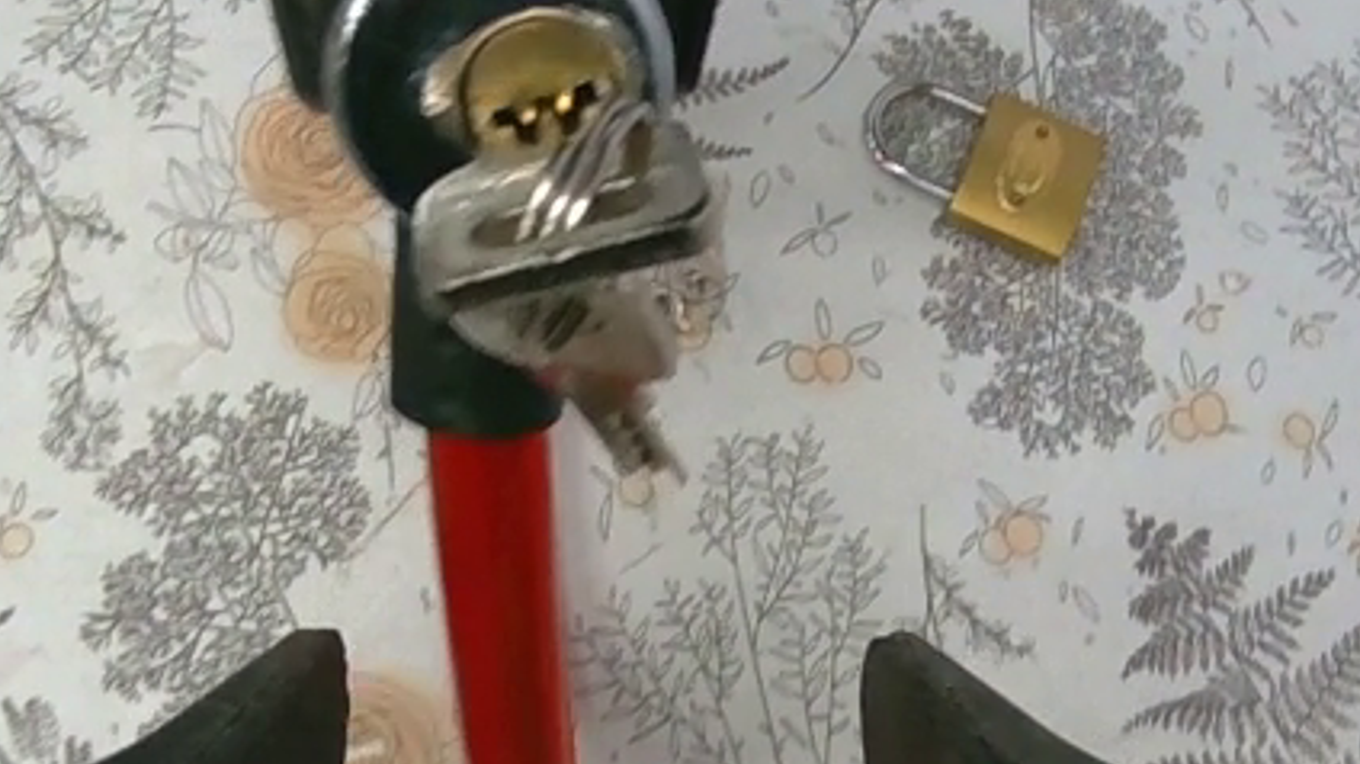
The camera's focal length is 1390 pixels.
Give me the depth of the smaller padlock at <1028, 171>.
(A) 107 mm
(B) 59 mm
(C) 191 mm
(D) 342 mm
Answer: D
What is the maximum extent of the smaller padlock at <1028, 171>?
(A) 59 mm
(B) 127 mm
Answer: A
